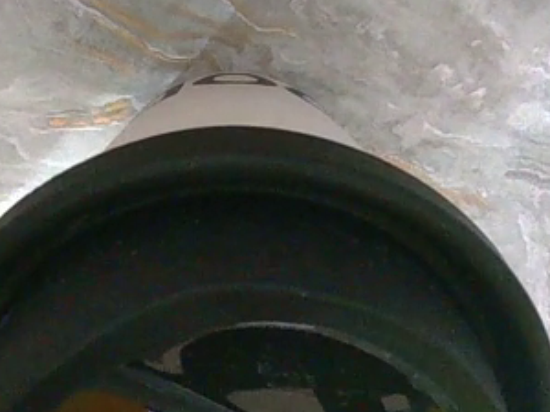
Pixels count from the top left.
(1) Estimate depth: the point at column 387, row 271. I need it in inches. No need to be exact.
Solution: 3 in
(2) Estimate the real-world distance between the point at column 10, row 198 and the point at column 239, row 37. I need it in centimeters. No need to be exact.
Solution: 8 cm
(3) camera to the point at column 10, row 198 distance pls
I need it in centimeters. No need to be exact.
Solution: 20 cm
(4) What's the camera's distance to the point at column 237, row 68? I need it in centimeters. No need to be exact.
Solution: 19 cm
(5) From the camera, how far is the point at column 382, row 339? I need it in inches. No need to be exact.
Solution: 3 in
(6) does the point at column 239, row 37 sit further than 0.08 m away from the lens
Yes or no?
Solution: yes
